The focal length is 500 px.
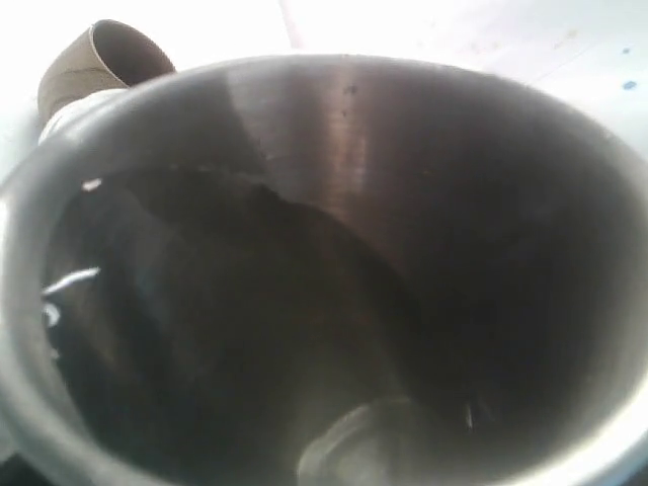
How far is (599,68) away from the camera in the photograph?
48.4 centimetres

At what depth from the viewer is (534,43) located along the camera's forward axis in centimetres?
53.4

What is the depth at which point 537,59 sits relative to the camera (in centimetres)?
52.8

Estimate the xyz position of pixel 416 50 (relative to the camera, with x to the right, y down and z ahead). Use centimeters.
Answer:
(11.8, -21.5, 63.0)

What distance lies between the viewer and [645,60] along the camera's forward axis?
1.507 ft

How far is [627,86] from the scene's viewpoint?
463 mm

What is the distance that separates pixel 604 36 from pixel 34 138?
50.7 cm

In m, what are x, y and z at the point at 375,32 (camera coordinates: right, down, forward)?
(0.071, -0.255, 0.677)

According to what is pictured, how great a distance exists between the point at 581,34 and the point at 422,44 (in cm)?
18.4

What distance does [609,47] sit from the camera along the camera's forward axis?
48.4 cm

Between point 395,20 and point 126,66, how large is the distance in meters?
0.41

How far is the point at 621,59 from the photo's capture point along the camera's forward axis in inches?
18.66

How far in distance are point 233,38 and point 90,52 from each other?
406 mm

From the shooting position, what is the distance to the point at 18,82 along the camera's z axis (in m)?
0.36

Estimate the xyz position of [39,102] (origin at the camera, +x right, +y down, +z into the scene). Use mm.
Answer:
(-192, -81, 342)

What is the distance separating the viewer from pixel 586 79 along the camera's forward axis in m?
0.49
